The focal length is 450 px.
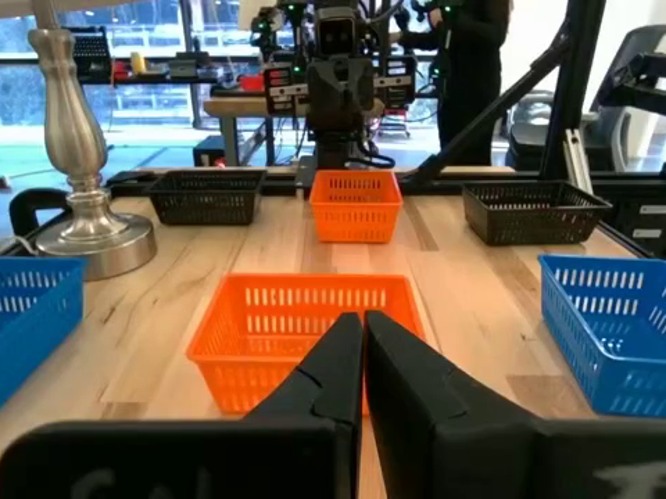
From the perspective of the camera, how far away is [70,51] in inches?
17.38

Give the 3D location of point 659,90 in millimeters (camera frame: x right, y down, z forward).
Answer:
(585, -285, 819)

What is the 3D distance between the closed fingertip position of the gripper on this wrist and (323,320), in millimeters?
274

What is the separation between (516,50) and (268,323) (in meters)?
4.17

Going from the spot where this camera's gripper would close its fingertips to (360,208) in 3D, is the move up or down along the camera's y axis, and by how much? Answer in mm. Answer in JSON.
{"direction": "up", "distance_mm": 70}

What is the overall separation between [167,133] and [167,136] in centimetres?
2.8

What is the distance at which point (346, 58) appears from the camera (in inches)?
21.37

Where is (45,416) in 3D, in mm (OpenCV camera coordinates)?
(-204, 118, 307)

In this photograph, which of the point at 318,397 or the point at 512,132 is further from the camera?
the point at 512,132

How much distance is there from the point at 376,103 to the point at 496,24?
72.69 inches

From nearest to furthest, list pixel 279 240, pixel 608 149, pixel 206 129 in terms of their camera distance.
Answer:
1. pixel 279 240
2. pixel 608 149
3. pixel 206 129

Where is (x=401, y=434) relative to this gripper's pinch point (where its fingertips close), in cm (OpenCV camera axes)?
(0.4, 1.0, -3.7)

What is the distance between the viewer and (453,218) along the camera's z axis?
66.5cm

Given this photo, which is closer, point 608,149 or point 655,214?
point 655,214

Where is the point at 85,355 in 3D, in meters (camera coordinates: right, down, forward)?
(-0.208, 0.089, 0.367)

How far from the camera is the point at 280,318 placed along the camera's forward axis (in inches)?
15.03

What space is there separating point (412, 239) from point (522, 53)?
12.825 ft

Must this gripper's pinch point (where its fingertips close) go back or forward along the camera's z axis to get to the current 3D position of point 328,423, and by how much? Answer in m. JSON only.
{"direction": "back", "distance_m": 0.073}

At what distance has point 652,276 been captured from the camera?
0.40m

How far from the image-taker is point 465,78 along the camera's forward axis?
2.16m

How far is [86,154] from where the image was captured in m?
0.47

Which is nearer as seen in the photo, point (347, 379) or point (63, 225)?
point (347, 379)

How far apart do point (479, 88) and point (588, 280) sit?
6.527ft

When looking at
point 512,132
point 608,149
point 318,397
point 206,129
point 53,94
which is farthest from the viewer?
point 206,129

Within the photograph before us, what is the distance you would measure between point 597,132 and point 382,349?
237.5 centimetres

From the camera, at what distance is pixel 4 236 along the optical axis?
2.70m

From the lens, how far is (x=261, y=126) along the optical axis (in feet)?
10.71
